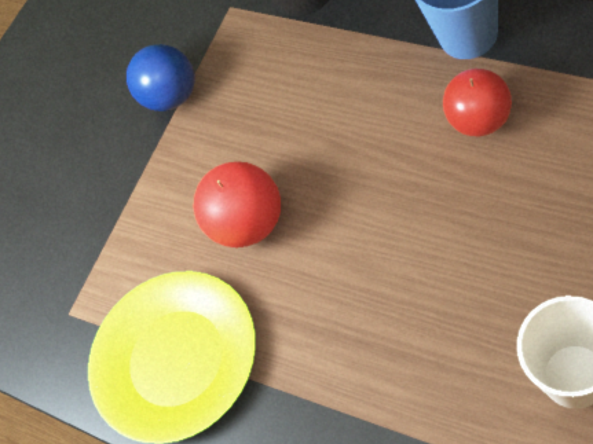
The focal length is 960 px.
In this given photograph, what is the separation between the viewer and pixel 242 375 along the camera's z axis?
858 mm

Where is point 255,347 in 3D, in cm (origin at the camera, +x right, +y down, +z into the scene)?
(-3.7, 11.4, 88.3)

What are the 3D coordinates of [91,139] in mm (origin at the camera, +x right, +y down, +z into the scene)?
(-217, -88, 1048)

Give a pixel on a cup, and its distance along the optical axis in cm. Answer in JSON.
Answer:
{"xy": [570, 349], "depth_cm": 78.5}

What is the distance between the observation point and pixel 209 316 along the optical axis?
905mm

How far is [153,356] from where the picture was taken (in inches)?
35.69

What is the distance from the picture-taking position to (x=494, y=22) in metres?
0.91

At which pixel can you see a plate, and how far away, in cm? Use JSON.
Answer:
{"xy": [171, 358], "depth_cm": 90.0}

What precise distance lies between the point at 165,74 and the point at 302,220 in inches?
8.11

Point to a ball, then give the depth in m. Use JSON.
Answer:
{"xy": [160, 77], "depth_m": 0.975}

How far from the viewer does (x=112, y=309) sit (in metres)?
0.93

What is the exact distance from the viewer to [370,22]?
1001 millimetres

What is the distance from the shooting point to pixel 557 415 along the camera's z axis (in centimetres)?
77.0

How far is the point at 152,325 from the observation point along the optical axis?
3.024 ft
